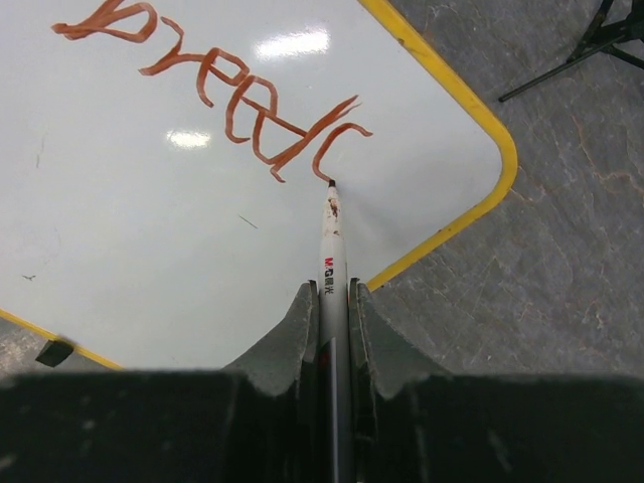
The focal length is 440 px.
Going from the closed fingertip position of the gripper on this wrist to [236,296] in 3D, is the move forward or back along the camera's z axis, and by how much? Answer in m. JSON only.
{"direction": "forward", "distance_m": 0.083}

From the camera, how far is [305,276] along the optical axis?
0.215 meters

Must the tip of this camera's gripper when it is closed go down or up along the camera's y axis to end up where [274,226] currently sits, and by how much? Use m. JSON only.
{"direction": "up", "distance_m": 0.024}

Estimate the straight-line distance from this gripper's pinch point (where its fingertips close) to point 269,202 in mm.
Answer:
59

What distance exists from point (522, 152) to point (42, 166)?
37.1cm

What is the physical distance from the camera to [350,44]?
0.469ft

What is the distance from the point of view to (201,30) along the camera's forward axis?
5.83 inches

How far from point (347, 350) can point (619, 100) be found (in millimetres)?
467

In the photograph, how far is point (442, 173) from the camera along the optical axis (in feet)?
0.549

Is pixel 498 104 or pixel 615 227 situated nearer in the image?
pixel 498 104

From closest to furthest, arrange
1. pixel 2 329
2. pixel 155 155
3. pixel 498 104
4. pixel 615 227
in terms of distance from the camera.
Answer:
pixel 155 155
pixel 2 329
pixel 498 104
pixel 615 227

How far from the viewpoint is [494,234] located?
1.321ft

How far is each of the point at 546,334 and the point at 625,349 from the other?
4.88 inches

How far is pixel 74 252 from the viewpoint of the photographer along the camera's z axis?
0.229 meters

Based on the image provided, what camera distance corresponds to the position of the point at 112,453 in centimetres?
3.2

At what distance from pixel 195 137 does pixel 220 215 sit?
0.038 m

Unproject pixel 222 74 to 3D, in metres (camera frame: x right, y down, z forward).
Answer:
(-0.035, -0.059, 0.157)

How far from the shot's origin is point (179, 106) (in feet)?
0.548

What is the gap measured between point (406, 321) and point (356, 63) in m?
0.284

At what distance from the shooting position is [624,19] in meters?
0.376

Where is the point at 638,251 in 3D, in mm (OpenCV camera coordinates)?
(348, 11, 459)

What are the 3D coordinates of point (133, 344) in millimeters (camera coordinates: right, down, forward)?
(-118, 65, 278)

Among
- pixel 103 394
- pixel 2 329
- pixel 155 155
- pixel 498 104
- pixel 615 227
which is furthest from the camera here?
pixel 615 227

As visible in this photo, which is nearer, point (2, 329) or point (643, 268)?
point (2, 329)

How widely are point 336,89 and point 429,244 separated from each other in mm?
78

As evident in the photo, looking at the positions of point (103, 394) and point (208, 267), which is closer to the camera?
point (103, 394)

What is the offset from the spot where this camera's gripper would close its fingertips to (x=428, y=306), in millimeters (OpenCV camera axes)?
(92, 42, 245)
